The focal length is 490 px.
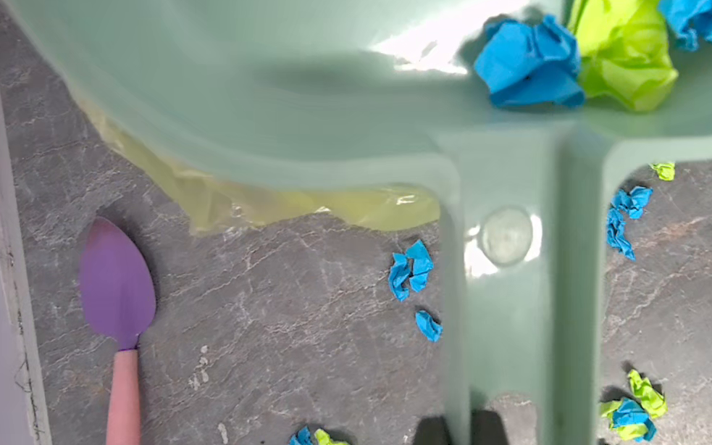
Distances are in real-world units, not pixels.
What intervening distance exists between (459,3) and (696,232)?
353 mm

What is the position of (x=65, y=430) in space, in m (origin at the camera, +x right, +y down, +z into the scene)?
(-0.255, 0.173, 0.525)

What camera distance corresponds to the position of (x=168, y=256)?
0.489 m

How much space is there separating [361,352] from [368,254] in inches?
3.03

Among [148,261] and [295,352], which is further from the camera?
[148,261]

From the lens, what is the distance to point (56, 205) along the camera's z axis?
52.6cm

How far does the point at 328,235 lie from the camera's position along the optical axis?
17.32 inches

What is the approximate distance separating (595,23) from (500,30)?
0.071 feet

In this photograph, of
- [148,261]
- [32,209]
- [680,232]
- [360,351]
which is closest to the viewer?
[680,232]

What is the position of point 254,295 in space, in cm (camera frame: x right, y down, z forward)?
(-8.3, 5.7, 46.3)

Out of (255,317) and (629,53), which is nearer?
(629,53)

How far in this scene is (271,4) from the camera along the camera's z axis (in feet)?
0.322

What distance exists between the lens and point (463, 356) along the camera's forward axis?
0.270ft

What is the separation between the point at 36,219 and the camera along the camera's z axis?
53.3cm

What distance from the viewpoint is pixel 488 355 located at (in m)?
0.087

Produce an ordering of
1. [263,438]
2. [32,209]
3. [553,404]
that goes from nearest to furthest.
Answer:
1. [553,404]
2. [263,438]
3. [32,209]

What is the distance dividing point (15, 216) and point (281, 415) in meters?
0.320

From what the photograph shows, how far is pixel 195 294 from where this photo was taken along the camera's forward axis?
18.93 inches

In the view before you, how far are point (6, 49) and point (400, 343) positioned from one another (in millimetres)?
474

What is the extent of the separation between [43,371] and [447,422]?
21.36 inches

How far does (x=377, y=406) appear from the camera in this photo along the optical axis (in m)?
0.430

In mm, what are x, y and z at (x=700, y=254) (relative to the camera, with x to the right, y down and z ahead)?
(270, 24, 346)
